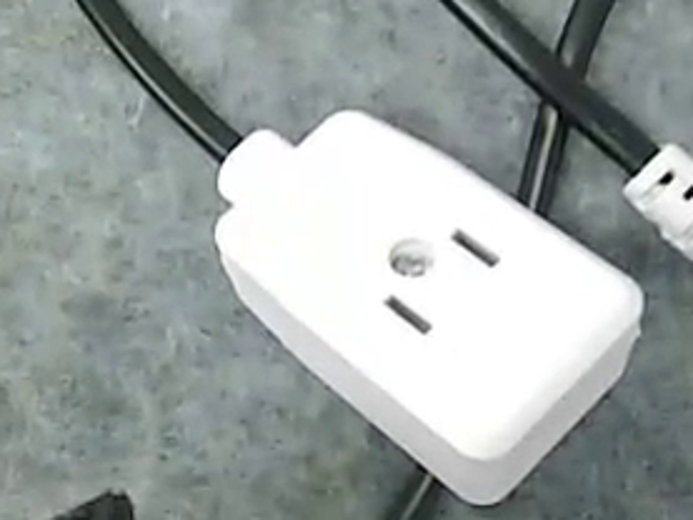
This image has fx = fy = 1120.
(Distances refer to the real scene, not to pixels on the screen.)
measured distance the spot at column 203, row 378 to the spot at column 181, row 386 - 3 millimeters.
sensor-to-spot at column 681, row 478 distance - 159 millimeters.
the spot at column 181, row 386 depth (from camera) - 162 millimeters.
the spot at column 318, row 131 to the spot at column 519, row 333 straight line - 42 millimeters.
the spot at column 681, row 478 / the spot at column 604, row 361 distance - 31 millimeters.
